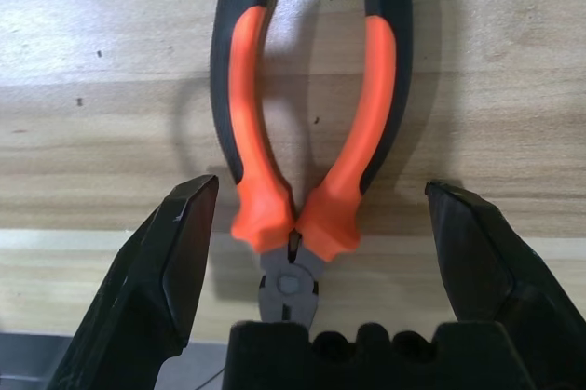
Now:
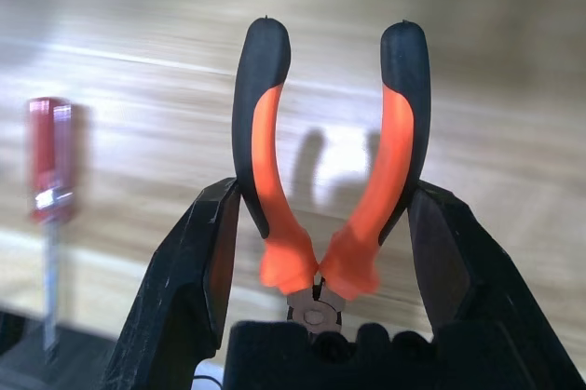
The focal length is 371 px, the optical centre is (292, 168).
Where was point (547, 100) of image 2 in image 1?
out of view
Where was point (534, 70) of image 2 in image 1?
out of view
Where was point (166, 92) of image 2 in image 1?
out of view
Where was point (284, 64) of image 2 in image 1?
on the gripper
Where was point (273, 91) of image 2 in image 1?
moved
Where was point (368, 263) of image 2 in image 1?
moved
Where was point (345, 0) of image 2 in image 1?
out of view
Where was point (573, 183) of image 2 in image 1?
out of view
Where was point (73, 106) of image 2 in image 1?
out of view
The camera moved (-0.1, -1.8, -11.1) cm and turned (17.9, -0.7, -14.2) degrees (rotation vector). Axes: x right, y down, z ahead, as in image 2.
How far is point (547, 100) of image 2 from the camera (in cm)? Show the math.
In image 1: out of view, so can't triangulate
Depth: about 21.8 cm
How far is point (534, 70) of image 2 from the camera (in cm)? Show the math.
In image 1: out of view, so can't triangulate
Depth: about 22.0 cm
